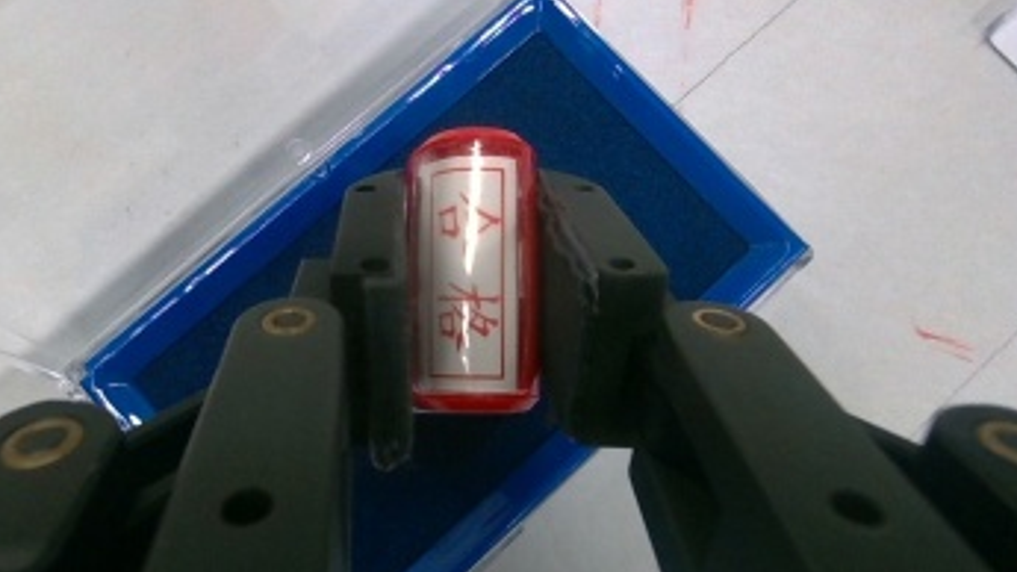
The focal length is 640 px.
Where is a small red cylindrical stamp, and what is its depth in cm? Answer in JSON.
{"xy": [473, 290], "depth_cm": 10.4}
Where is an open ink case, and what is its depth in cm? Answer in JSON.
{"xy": [688, 216], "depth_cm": 13.6}
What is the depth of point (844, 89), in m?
0.155
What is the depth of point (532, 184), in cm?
11.0
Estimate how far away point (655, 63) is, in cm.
15.6
